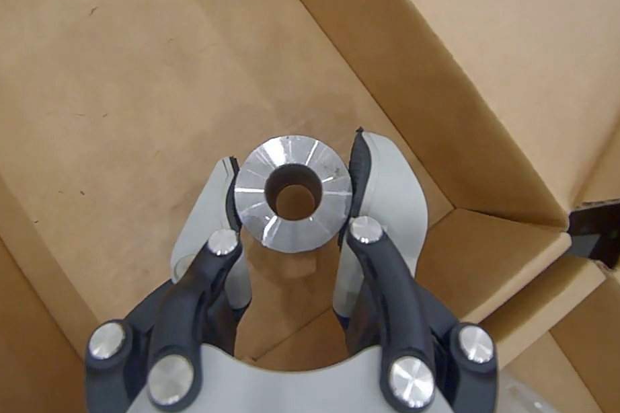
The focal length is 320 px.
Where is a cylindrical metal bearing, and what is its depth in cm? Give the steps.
Location: (258, 212)
Opposite edges: (252, 152), (335, 235)
Apparent span = √((335 - 252)² + (235 - 152)²) = 117 px
True span ≈ 4.1 cm
Depth = focal length × true span / apparent span = 320 × 4.1 / 117 = 11.2 cm
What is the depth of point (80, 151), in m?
0.16
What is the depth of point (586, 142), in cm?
10.9
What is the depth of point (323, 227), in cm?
10.8
